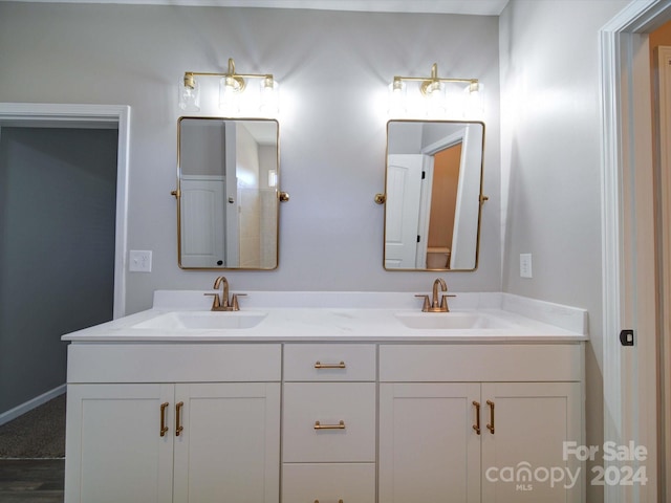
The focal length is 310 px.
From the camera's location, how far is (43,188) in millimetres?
2359

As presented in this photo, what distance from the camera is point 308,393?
1133 millimetres

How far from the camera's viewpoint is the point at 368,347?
1150 mm

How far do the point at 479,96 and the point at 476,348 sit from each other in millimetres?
1325

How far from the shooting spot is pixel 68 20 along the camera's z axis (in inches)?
64.4

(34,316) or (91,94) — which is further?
(34,316)

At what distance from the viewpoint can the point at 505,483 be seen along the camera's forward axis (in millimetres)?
1135

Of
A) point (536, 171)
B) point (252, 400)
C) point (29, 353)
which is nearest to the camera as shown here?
point (252, 400)

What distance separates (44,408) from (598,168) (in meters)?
3.63

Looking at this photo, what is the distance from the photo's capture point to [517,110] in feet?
5.24

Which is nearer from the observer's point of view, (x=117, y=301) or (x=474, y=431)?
(x=474, y=431)

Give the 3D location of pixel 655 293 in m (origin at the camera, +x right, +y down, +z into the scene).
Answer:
(1.12, 0.15, 1.06)

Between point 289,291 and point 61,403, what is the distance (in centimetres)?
220

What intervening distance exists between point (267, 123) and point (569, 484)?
80.9 inches

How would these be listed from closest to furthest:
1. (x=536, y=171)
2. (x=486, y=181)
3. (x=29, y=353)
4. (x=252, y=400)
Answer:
1. (x=252, y=400)
2. (x=536, y=171)
3. (x=486, y=181)
4. (x=29, y=353)

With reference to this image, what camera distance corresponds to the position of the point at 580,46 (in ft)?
3.88

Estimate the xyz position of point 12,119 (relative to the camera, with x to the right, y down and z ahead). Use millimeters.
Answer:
(-1731, -704, 1633)

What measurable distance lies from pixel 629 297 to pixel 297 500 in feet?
4.44

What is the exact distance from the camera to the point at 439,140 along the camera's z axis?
1.67m

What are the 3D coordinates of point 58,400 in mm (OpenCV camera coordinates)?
(-2171, 1170, 2389)

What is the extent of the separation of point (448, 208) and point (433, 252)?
0.82 ft

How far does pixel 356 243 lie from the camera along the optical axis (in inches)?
66.3

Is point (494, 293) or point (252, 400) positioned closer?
point (252, 400)
